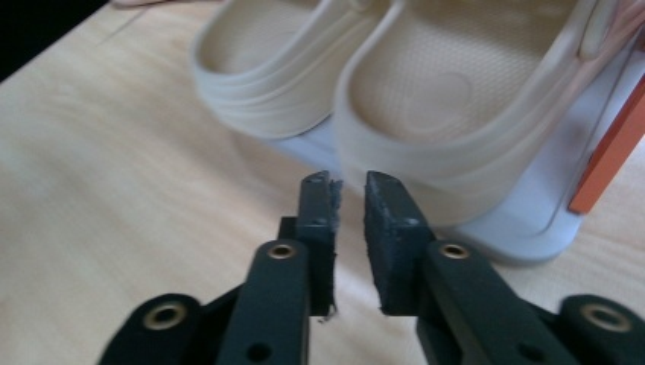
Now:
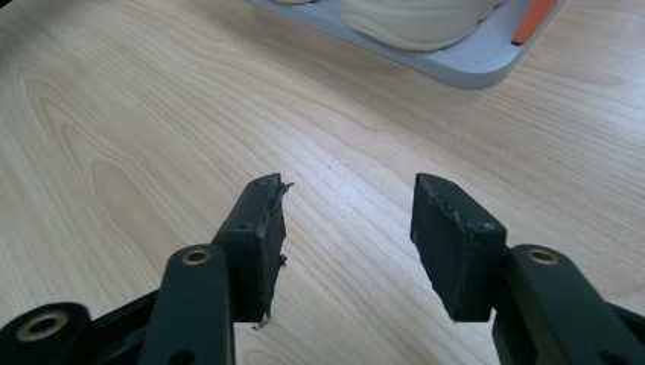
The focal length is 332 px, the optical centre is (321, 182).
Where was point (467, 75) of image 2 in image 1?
[516, 257]
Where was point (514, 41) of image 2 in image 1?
[571, 209]
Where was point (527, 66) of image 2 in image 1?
[588, 231]
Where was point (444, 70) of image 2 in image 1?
[483, 246]
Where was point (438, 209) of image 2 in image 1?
on the gripper
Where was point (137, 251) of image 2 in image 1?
out of view
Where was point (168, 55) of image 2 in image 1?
[129, 200]
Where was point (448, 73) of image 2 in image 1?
[487, 250]
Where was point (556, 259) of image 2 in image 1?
on the gripper
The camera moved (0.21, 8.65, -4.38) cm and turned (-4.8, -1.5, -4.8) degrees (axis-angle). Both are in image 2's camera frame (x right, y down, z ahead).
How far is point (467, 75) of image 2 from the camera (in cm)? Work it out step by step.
Same point in image 1: (516, 257)
Lens distortion: small
Without the rotation = (516, 257) rotated by (4.8, 1.5, 4.8) degrees = (519, 245)
Disparity in y = 245 - 75 = 170 px
Pixels from centre = 245 - 182 = 63 px
Depth = (focal length × move down - pixels from centre × move ahead) / disparity = (332 × 8.65 - 63 × (-4.38)) / 170 = (2871.8 - (-275.94)) / 170 = 3147.74 / 170 = 18.5 cm
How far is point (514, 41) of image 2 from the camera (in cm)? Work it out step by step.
Same point in image 1: (571, 209)
Lens distortion: small
Without the rotation = (571, 209) rotated by (4.8, 1.5, 4.8) degrees = (581, 203)
Disparity in y = 203 - 41 = 162 px
Pixels from centre = 203 - 182 = 21 px
Depth = (focal length × move down - pixels from centre × move ahead) / disparity = (332 × 8.65 - 21 × (-4.38)) / 162 = (2871.8 - (-91.98)) / 162 = 2963.78 / 162 = 18.3 cm
